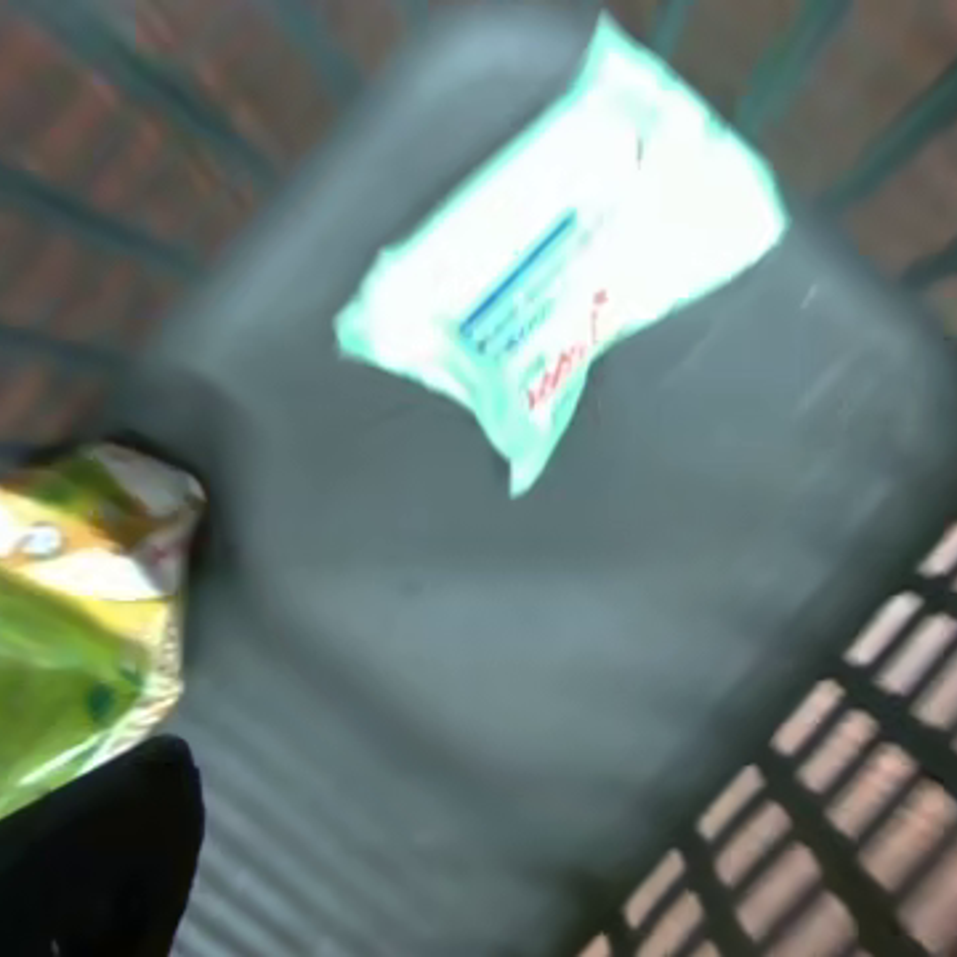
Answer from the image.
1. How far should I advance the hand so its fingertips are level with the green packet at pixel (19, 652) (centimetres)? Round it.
Roughly 13 cm.
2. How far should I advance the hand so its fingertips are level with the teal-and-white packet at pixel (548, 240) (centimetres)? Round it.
Roughly 19 cm.
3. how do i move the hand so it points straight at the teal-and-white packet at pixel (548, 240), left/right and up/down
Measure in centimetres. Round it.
2 cm left and 2 cm up should do it.
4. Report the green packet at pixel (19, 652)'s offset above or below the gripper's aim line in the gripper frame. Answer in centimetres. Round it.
The up/down offset of the green packet at pixel (19, 652) from the tool axis, in the gripper frame, is 8 cm down.
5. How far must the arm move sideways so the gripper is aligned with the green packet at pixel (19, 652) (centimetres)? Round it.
Roughly 17 cm left.
